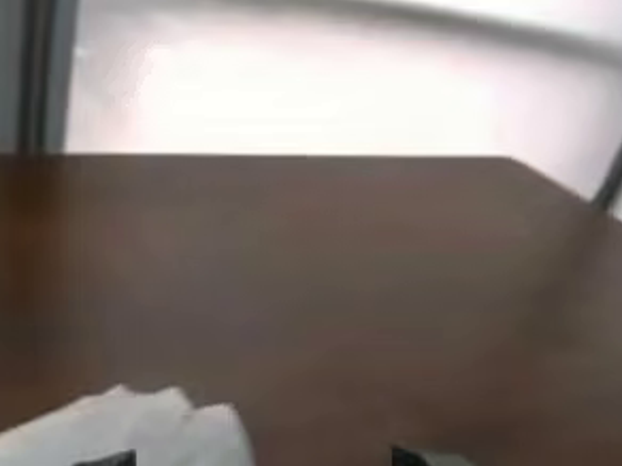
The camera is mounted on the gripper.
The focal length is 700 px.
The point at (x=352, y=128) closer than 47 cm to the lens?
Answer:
no
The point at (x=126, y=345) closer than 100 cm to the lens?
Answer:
yes
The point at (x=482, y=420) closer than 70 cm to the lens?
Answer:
yes
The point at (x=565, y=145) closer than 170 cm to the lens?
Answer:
yes
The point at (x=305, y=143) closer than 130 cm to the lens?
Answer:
yes
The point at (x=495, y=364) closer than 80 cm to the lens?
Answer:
yes
